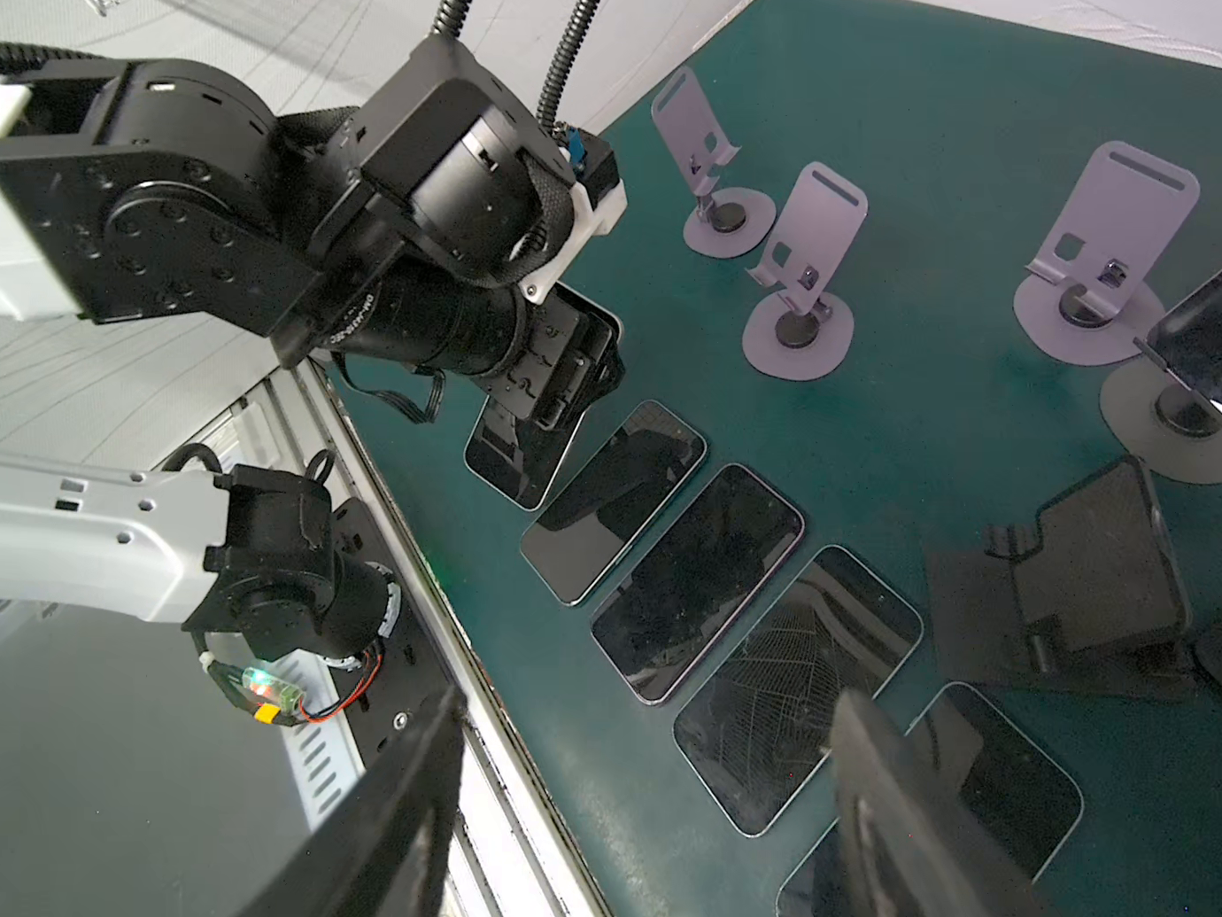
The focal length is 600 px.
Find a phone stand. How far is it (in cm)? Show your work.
Pixel: (1120, 216)
Edge pixels: (1063, 362), (1155, 157)
Size in pixels = sqrt((1155 - 1063)^2 + (362 - 157)^2) = 225 px
Real size: about 12.9 cm
Distance from the camera = focal length * real size / size in pixels = 600 * 12.9 / 225 = 34.4 cm
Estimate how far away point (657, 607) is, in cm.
38.9
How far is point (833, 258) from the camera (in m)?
0.392
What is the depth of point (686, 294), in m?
0.529
